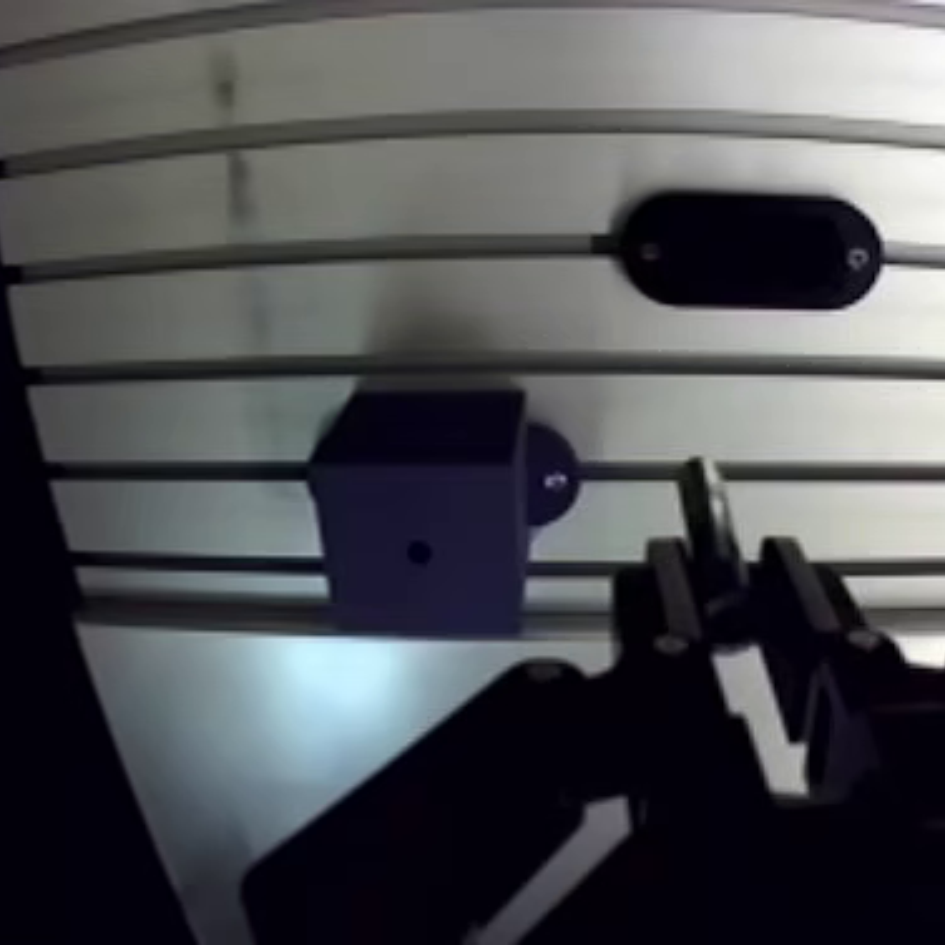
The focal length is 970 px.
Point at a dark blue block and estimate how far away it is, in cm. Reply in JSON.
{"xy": [418, 516], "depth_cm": 35.2}
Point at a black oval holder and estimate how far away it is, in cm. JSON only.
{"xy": [747, 250], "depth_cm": 36.0}
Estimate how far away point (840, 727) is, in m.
0.12
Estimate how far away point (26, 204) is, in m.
0.37
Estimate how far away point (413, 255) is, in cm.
38.2
